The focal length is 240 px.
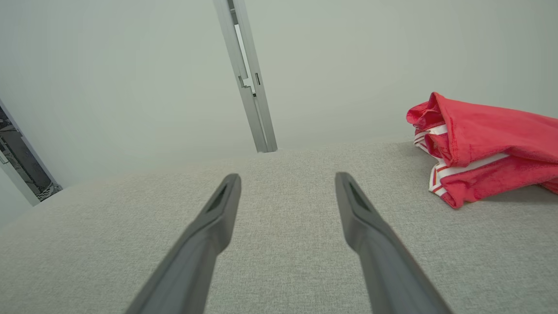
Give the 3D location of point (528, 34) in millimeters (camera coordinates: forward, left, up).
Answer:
(592, -651, 320)

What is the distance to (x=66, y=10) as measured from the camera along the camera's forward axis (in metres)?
0.714

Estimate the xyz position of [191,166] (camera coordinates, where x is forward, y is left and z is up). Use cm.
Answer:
(53.5, 19.6, -2.2)

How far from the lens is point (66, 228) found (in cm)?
40.1

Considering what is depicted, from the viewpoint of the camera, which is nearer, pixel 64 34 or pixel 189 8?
pixel 189 8

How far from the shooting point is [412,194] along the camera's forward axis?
0.302 m

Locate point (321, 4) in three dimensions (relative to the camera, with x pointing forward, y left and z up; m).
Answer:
(0.628, -0.111, 0.401)

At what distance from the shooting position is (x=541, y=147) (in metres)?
0.244

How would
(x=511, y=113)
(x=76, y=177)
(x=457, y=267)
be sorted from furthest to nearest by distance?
(x=76, y=177)
(x=511, y=113)
(x=457, y=267)

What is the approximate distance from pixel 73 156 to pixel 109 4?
64.5 cm

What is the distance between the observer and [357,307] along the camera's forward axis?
19.9 cm

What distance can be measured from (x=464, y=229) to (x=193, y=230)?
0.279 m

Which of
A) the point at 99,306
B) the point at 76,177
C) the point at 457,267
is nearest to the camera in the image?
the point at 457,267

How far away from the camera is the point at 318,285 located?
22.2cm

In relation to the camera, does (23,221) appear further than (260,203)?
Yes

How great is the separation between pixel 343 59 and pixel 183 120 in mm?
559

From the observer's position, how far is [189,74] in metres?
0.760

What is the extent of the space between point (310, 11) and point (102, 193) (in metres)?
0.670

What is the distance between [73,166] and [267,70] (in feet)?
3.104

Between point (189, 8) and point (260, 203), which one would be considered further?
point (189, 8)

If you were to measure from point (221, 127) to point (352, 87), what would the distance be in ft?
1.469

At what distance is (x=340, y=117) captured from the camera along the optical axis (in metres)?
0.759

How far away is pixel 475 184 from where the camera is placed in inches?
10.59
